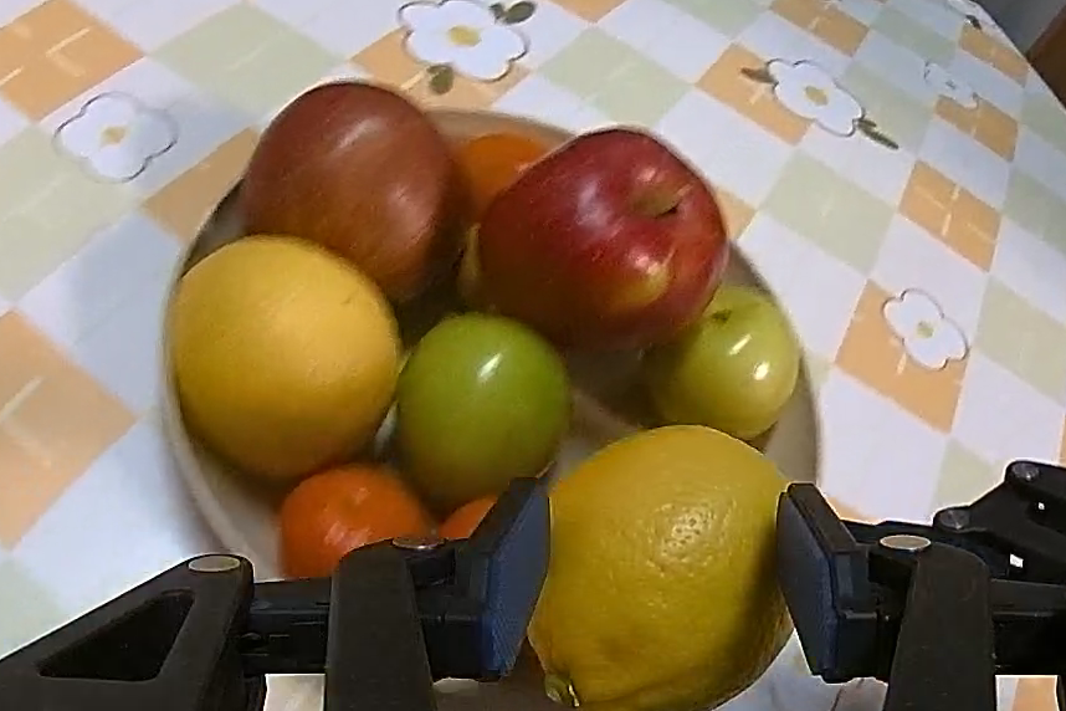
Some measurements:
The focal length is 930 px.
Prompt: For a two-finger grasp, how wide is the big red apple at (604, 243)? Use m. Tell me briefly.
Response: It measures about 0.06m.

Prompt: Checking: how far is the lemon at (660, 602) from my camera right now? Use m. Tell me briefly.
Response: 0.15m from the camera.

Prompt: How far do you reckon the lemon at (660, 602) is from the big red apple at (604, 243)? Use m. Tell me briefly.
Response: About 0.11m, straight-line.

